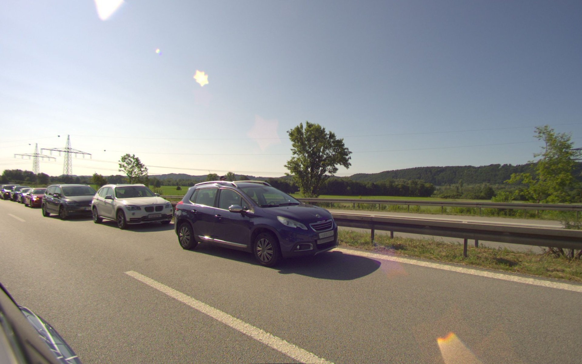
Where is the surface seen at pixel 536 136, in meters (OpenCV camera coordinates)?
(15.91, -2.78, 19.28)

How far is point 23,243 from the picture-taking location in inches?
314

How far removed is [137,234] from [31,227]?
5.49 meters

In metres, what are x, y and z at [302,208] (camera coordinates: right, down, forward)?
(0.30, 0.51, 5.82)

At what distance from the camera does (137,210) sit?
10377mm

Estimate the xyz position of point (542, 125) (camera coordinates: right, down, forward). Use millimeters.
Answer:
(16057, -3373, 18999)

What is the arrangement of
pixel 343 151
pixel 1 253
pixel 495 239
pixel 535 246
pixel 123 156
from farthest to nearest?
pixel 123 156 > pixel 343 151 > pixel 1 253 > pixel 535 246 > pixel 495 239

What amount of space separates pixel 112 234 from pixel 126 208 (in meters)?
1.17

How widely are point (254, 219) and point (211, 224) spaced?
4.14 feet

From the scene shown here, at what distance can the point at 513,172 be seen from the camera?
64.4 feet

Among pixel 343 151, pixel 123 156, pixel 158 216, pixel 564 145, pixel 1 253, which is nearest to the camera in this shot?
pixel 1 253

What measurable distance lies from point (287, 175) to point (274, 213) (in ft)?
84.3

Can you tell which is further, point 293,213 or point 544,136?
point 544,136

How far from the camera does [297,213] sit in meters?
5.49

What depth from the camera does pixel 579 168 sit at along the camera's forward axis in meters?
17.4

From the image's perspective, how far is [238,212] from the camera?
5787 mm

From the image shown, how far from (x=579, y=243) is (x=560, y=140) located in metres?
18.0

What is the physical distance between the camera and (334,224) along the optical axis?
599 cm

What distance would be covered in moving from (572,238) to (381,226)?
3099mm

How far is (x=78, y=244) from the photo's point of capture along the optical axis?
7913 millimetres

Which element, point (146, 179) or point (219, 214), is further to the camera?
point (146, 179)

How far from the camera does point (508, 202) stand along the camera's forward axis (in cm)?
1601

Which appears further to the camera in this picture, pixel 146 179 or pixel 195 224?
pixel 146 179
